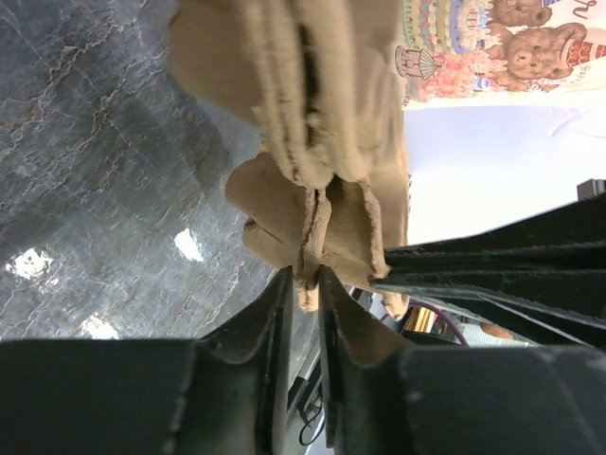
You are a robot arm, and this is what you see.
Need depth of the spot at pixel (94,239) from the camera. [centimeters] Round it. 15
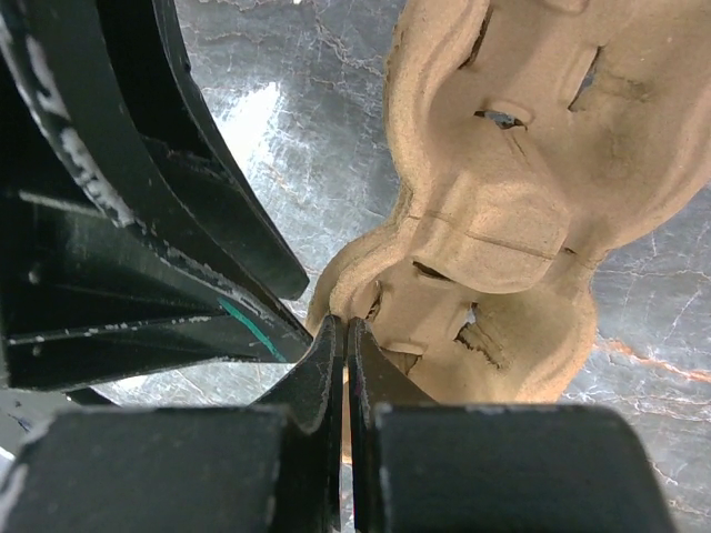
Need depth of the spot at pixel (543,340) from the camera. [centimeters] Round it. 17
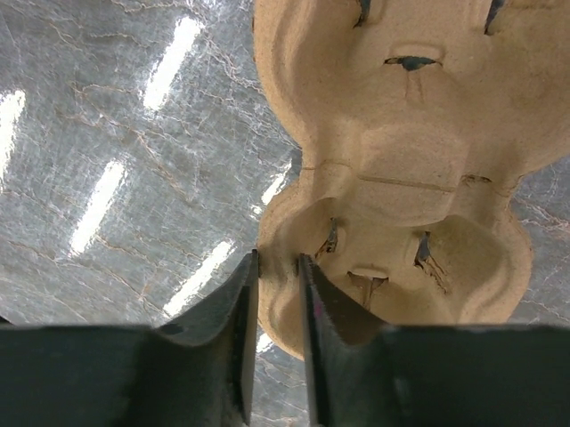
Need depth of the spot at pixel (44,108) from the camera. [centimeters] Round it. 19
